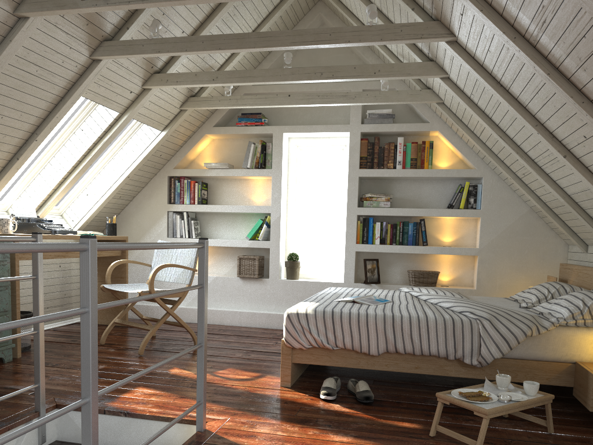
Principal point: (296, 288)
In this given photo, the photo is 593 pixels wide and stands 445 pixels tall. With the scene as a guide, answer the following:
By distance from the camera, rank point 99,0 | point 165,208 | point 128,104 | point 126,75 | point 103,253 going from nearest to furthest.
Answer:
point 99,0, point 126,75, point 128,104, point 103,253, point 165,208

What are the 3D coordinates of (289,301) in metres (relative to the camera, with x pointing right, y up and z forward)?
(-0.07, -0.11, 4.71)

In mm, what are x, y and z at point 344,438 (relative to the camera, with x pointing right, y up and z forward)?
(201, -632, 2146)

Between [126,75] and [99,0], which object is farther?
[126,75]

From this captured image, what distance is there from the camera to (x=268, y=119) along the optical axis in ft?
15.8

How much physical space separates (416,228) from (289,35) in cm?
215

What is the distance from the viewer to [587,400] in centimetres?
234

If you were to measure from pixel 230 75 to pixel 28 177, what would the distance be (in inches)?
69.0

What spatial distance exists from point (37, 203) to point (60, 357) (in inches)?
51.9

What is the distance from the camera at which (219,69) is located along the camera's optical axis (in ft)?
13.7

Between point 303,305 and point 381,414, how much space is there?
80 centimetres

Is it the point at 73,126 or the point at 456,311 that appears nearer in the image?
the point at 456,311

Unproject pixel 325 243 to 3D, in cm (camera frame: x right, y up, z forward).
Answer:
(28, 44, 495)

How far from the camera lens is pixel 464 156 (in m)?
4.26

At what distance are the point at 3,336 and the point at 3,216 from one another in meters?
1.22

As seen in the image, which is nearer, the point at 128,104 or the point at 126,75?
the point at 126,75

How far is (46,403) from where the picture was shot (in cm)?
247

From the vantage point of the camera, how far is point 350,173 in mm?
4480

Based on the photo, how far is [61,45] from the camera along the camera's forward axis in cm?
284

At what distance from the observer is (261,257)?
480cm

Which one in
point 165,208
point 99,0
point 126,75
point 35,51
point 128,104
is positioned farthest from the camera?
point 165,208

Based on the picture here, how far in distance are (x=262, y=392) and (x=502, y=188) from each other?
2758 millimetres

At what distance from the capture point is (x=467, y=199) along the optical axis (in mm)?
4408
